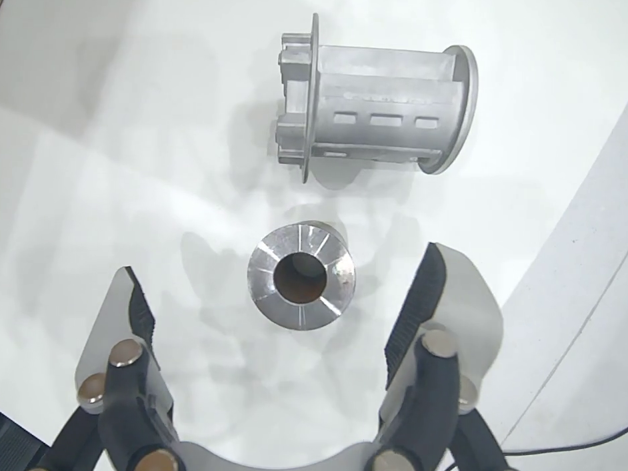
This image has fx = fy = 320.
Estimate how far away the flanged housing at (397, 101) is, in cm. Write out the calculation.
True size ≈ 6.2 cm
Opposite edges: (283, 96), (475, 105)
Size in pixels = √((475 - 283)² + (105 - 96)²) = 192 px
Depth = focal length × true size / size in pixels = 320 × 6.2 / 192 = 10.3 cm
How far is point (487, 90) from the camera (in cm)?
14.1
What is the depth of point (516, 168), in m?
0.145
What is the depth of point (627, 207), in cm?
63.9
